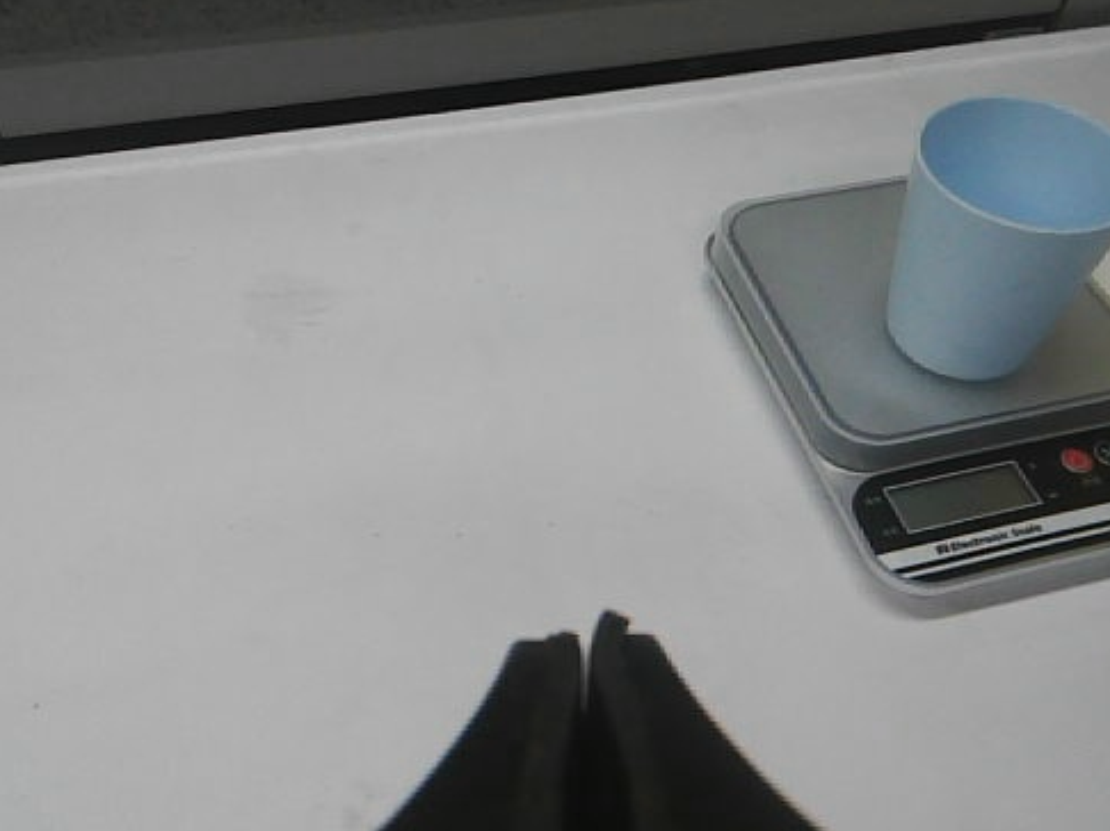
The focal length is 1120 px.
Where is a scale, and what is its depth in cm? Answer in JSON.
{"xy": [962, 485], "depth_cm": 41.9}
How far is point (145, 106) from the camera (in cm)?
56.0
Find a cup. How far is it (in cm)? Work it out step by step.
Position in the image: (1024, 188)
Edges: (976, 381), (1045, 104)
Size in the image = √((1045 - 976)² + (381 - 104)²) = 285 px
Actual size ≈ 10.1 cm
Depth = focal length · actual size / size in the image = 1120 · 10.1 / 285 = 39.7 cm
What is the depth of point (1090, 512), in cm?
41.3
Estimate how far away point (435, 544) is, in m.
0.42
